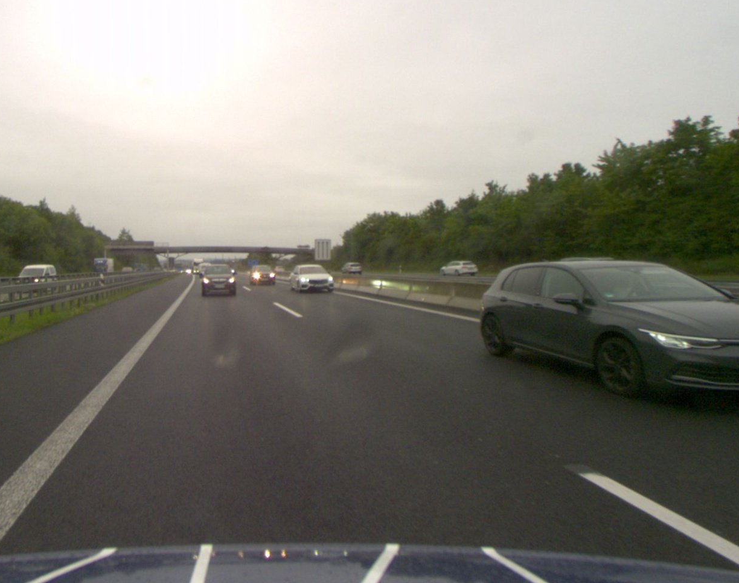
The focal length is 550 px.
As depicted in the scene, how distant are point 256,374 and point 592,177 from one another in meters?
62.9

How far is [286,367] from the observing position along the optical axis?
8767mm

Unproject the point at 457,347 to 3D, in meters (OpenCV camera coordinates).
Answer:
(1.35, 1.00, 10.79)

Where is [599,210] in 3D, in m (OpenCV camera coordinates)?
(17.84, -7.00, 53.88)

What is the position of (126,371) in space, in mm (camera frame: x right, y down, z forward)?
(-3898, 1306, 8147)

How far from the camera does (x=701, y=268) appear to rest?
46018mm

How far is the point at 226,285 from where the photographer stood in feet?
89.4

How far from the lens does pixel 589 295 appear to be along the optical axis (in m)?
9.52

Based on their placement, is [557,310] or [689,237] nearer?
[557,310]

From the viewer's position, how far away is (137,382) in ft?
24.3

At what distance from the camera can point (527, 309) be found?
8383mm

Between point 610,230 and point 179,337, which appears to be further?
point 610,230

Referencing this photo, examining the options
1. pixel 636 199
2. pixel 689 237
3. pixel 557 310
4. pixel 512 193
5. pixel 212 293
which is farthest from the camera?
pixel 512 193

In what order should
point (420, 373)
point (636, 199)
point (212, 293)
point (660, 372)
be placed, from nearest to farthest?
point (660, 372) < point (420, 373) < point (212, 293) < point (636, 199)

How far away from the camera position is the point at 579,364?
749 cm

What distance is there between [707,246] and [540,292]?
144ft

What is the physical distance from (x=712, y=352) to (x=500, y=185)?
71.9 m

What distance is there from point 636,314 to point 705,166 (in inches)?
1960

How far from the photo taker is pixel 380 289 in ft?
83.1

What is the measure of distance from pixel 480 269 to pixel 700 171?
16626mm

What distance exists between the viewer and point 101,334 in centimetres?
1234

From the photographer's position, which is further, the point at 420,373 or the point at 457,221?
the point at 457,221

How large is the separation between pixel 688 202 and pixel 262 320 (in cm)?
4316
